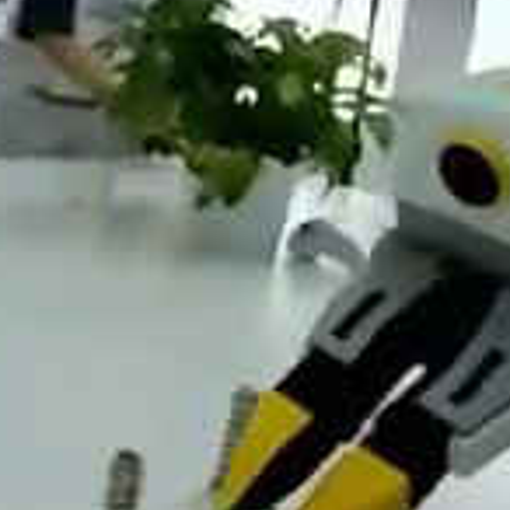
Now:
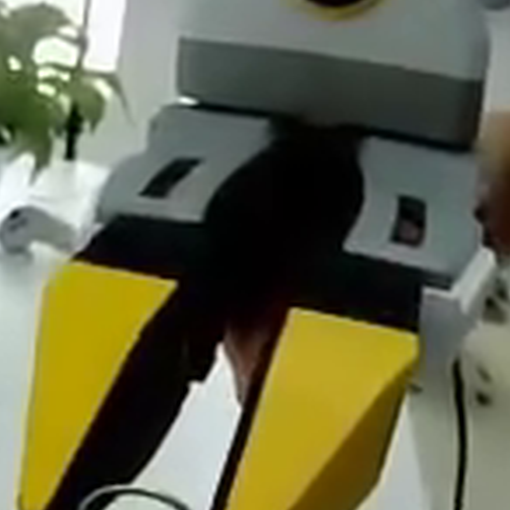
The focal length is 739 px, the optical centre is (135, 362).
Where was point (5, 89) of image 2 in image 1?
[307, 109]
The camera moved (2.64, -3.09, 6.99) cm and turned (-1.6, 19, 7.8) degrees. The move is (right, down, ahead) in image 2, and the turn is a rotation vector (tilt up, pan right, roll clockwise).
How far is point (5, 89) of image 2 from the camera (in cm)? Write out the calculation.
Same point in image 1: (307, 109)
Lens distortion: too large to triangulate
Depth by eye ≈ 77.9 cm
